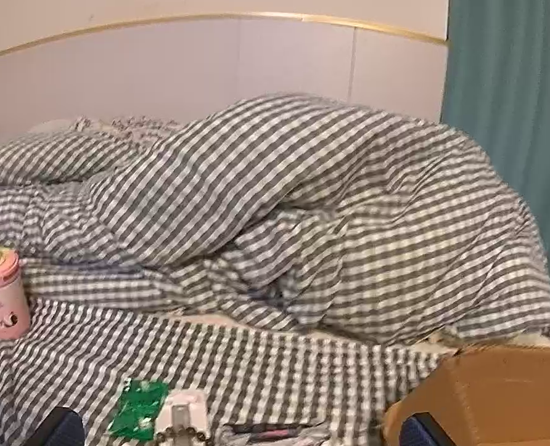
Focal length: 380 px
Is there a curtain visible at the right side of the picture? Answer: Yes, a curtain is visible at the right side of the picture.
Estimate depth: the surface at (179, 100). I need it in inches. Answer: 53.9 in.
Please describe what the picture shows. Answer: The picture shows a bed with rumpled checkered bedding, with a pink container, a green packet, a cardboard box and other small items in the foreground.
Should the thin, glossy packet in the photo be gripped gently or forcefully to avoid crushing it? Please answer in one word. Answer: Gently
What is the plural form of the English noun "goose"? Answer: The plural form of "goose" is "geese".
